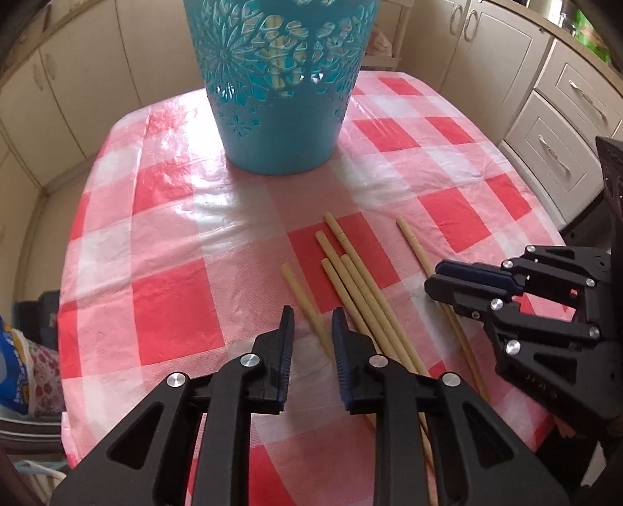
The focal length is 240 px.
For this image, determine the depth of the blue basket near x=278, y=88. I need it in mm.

The blue basket near x=278, y=88 sits about 110 mm away.

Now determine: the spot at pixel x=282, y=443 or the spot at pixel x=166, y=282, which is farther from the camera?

The more distant is the spot at pixel x=166, y=282.

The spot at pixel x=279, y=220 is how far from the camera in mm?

158 mm from the camera.

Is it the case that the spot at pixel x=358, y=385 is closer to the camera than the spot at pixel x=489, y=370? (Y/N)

Y.

